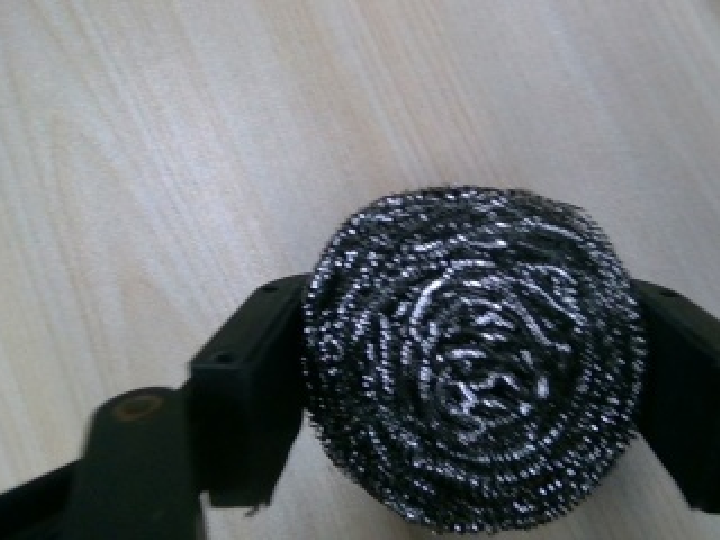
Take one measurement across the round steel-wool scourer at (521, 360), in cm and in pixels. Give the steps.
Actual span ~ 4.8 cm
Edges: (304, 360), (642, 360)
Span in the image = 642 - 304 = 338 px
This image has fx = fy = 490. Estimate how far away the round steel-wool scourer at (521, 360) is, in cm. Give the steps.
Depth = focal length * actual span / span in the image = 490 * 4.8 / 338 = 7.0 cm
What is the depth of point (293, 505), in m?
0.11
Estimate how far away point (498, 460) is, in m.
0.07
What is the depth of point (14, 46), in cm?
12.1
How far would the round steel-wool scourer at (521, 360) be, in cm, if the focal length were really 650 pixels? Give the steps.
Depth = focal length * actual span / span in the image = 650 * 4.8 / 338 = 9.2 cm
